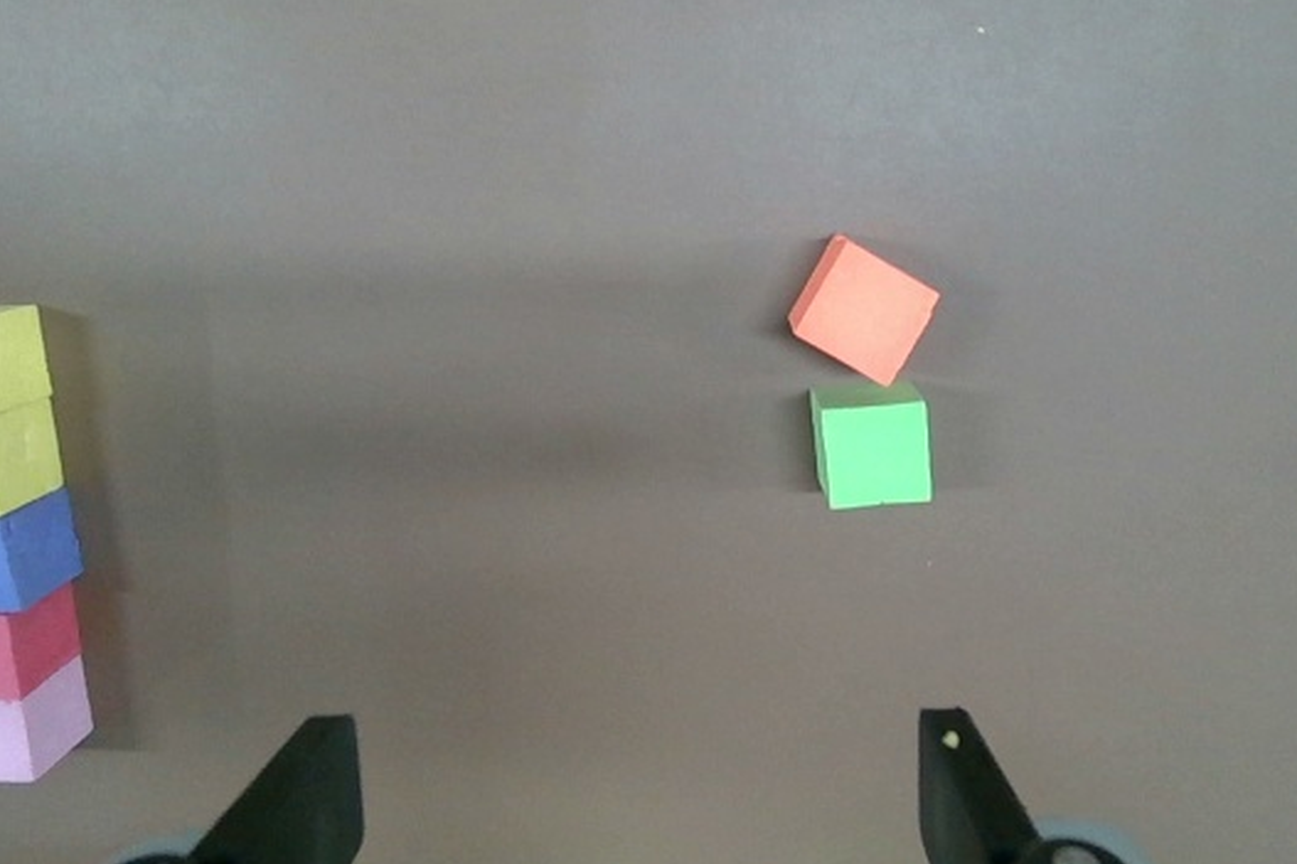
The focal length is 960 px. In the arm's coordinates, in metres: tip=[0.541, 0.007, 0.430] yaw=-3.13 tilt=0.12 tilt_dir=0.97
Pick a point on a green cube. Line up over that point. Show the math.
Green cube: pixel (872, 429)
Spot straight below the gripper: (727, 326)
Offset right in the image: about 0.082 m
Offset up in the image: about -0.049 m
Image right, in the arm's axes = (cos(yaw), sin(yaw)) = (cos(-3.13), sin(-3.13)) = (-1.000, -0.012)
Image up, in the arm's axes = (-sin(yaw), cos(yaw)) = (0.012, -1.000)
Move = offset right * image right + offset up * image up = 0.082 * (-1.000, -0.012) + (-0.049) * (0.012, -1.000) = (-0.083, 0.048) m
Target = tip + move = (0.541, 0.007) + (-0.083, 0.048) = (0.458, 0.055) m
Distance to move = sqrt((-0.083)^2 + 0.048^2) = 0.096 m
Lined up before the move (within 0.02 m)? 0.096 >= 0.02, so no
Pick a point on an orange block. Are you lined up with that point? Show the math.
Orange block: pixel (860, 311)
Spot straight below the gripper: (727, 326)
Offset right in the image: about 0.074 m
Offset up in the image: about 0.017 m
Image right, in the arm's axes = (cos(yaw), sin(yaw)) = (cos(-3.13), sin(-3.13)) = (-1.000, -0.012)
Image up, in the arm's axes = (-sin(yaw), cos(yaw)) = (0.012, -1.000)
Move = offset right * image right + offset up * image up = 0.074 * (-1.000, -0.012) + 0.017 * (0.012, -1.000) = (-0.074, -0.018) m
Target = tip + move = (0.541, 0.007) + (-0.074, -0.018) = (0.467, -0.011) m
Distance to move = sqrt((-0.074)^2 + (-0.018)^2) = 0.076 m
Lined up (within 0.02 m)? 0.076 >= 0.02, so no
